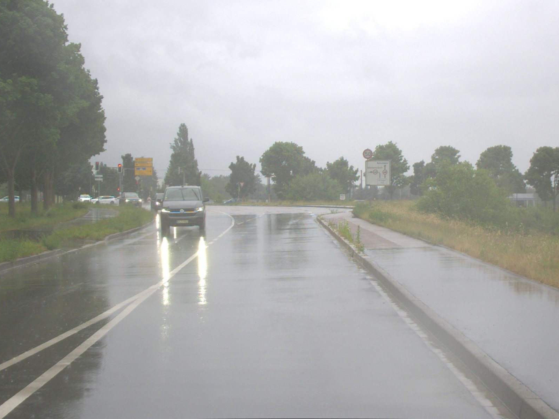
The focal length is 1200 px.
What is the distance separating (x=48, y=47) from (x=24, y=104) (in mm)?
2589

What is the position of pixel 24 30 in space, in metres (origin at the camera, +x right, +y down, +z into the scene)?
(-10.45, -7.28, 49.14)

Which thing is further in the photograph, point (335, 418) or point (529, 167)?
point (529, 167)

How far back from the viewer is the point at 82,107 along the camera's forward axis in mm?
60091

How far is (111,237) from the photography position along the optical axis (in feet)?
137

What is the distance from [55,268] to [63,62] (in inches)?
802

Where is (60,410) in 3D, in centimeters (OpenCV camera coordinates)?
(-151, 137, 827)

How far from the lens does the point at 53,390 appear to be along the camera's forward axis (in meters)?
9.16

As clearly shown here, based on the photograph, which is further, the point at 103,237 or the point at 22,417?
the point at 103,237

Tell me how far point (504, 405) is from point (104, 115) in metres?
64.9

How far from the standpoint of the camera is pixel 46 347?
11.9m

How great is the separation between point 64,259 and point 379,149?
136 feet

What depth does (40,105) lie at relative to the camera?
49902mm

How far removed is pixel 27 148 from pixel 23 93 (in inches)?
583

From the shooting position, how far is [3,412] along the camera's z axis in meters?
8.18

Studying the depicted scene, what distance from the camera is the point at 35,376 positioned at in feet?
32.1

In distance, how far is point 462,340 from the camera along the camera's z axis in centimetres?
1134

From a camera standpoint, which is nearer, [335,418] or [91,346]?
[335,418]

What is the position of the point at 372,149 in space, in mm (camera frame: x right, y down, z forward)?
(5522, -3565, 71011)

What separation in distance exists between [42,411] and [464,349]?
428 centimetres

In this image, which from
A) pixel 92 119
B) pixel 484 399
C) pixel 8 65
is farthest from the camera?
pixel 92 119

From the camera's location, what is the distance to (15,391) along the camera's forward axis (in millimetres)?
9173

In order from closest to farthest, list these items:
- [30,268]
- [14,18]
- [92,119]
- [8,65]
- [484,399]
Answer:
[484,399] → [30,268] → [14,18] → [8,65] → [92,119]
